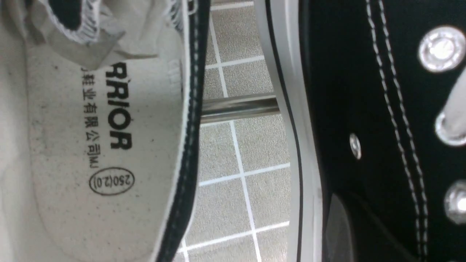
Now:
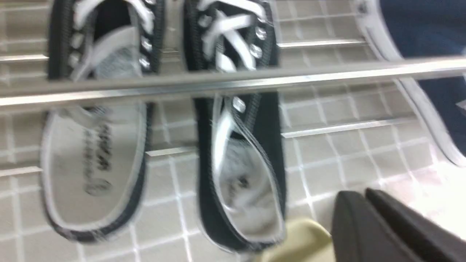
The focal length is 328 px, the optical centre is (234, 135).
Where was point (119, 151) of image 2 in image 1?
[147, 115]
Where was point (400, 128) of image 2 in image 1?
out of view
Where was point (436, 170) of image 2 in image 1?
out of view
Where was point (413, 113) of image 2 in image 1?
out of view
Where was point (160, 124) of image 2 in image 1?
[213, 64]
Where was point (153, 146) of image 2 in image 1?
[202, 97]
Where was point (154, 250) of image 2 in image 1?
[205, 248]
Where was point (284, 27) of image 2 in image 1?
out of view
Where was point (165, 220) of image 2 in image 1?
[221, 207]
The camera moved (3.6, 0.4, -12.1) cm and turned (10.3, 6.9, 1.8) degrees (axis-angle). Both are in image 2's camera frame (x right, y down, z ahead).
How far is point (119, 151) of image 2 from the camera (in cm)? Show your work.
Match in image 1: (147, 115)
Lens distortion: small
With the camera's turn undone = (147, 115) rotated by (-10.3, -6.9, -1.8) degrees = (103, 178)
Parallax in y = 178 − 151 = 27 px
Pixels from centre = 178 − 135 = 43 px
Depth = (focal length × move down − pixels from centre × move ahead) / parallax = (328 × 0.4 − 43 × (-12.1)) / 27 = (131.2 − (-520.3)) / 27 = 651.5 / 27 = 24.1 cm
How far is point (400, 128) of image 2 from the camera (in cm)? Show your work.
Match in image 1: out of view, so can't triangulate
Depth ≈ 44.4 cm
